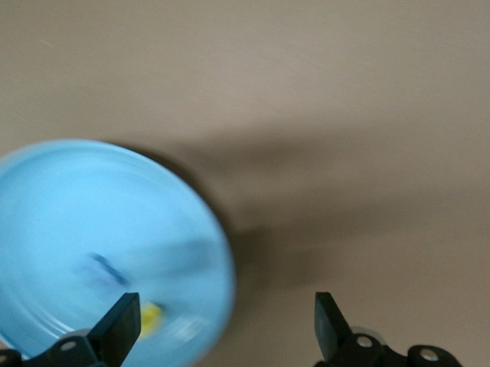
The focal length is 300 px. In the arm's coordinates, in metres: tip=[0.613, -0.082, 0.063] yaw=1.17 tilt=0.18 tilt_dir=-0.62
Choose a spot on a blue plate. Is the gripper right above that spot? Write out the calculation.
Blue plate: at (101, 225)
Going straight down, the gripper lands at: (237, 243)
Error right in the image ≈ -0.102 m
Error up in the image ≈ 0.019 m
Image right, in the arm's axes = (cos(yaw), sin(yaw)) = (cos(1.17), sin(1.17)) = (0.390, 0.921)
Image up, in the arm's axes = (-sin(yaw), cos(yaw)) = (-0.921, 0.390)
Move = error right * image right + error up * image up = -0.102 * (0.390, 0.921) + 0.019 * (-0.921, 0.390) = (-0.057, -0.087) m
Goal = tip + move = (0.613, -0.082) + (-0.057, -0.087) = (0.556, -0.169) m
Length of the move = sqrt((-0.057)^2 + (-0.087)^2) = 0.104 m
Lined up (within 0.02 m)? 0.104 >= 0.02, so no
